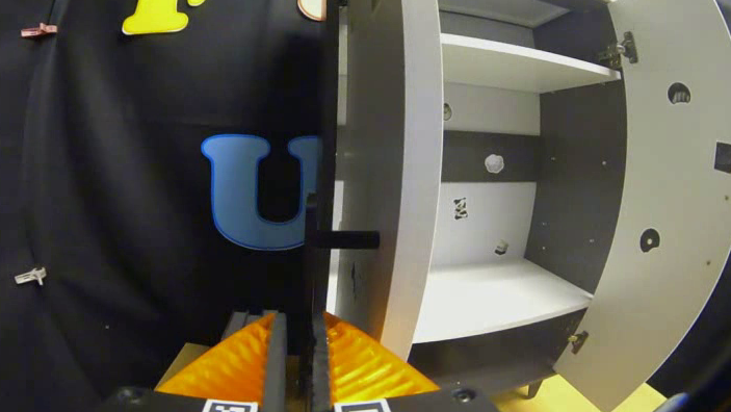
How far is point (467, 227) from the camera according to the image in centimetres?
17.1

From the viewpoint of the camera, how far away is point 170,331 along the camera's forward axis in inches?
7.00

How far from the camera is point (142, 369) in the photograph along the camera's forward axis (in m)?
0.179

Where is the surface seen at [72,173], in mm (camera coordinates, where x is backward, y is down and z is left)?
(-139, -15, 170)

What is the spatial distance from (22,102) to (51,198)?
72 millimetres

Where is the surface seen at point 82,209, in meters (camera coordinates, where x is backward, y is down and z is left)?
(-0.147, 0.010, 0.167)

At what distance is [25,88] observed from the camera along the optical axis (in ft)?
0.347

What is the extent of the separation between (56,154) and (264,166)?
0.131m

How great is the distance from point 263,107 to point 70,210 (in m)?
0.142

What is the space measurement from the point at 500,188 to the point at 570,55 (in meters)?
0.087

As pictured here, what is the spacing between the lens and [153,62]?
142 mm

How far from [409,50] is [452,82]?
0.313 ft

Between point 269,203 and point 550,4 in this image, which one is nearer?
point 550,4

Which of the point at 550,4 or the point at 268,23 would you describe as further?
the point at 268,23

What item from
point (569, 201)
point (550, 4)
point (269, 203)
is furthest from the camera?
point (269, 203)

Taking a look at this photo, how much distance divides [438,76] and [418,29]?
13mm

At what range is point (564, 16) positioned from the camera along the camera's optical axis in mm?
119

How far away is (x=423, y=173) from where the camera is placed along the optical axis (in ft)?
0.242

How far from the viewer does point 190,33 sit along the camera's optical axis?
144 millimetres

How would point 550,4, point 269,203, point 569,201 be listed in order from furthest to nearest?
point 269,203 → point 569,201 → point 550,4

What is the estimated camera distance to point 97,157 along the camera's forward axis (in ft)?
0.471

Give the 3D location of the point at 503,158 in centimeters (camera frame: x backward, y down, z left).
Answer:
(-16.6, -2.6, -7.5)
